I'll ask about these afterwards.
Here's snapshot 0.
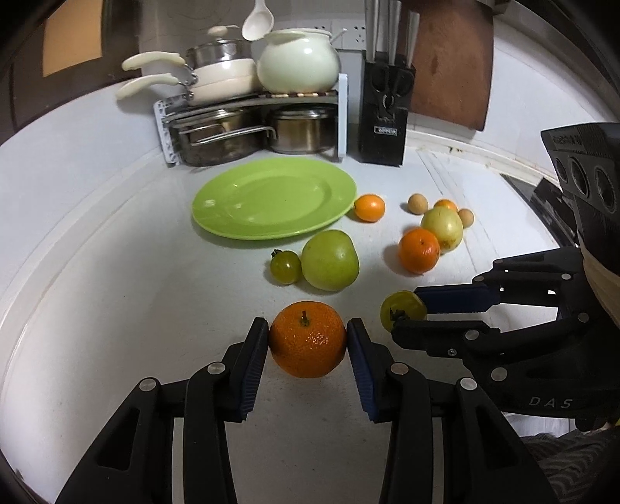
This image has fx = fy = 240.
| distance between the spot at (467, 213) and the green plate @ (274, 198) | 26.2 cm |
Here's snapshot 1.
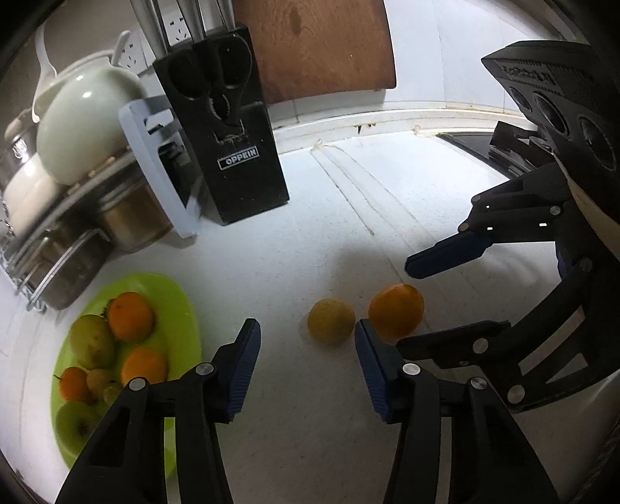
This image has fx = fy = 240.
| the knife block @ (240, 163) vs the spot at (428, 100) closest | the knife block @ (240, 163) |
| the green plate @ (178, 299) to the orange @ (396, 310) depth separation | 4.5 cm |
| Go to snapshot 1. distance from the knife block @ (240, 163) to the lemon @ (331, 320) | 18.1 cm |
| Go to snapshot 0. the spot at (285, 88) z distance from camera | 33.1 cm |
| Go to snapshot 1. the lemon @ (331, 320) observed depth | 13.3 cm |
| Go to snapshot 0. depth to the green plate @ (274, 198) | 31.5 cm |
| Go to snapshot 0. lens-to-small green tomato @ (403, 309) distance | 13.1 cm |
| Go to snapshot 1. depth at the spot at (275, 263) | 20.4 cm |
